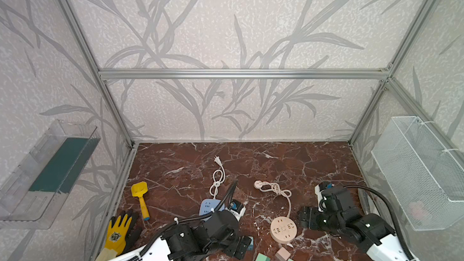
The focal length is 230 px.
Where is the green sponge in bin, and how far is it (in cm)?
(63, 168), 65.4 cm
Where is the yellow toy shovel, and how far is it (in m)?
(138, 189), 1.028 m
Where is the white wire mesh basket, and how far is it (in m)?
(421, 195), 0.800 m
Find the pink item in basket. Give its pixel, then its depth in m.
(415, 208), 0.761 m
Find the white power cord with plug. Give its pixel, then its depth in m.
(218, 175), 1.095 m
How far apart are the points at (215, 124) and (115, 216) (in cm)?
62.7
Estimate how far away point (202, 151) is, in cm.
120.6
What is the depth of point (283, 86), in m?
1.04
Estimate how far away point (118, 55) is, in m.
0.93
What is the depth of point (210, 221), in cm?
54.5
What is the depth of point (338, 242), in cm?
89.8
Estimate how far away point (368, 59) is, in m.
0.95
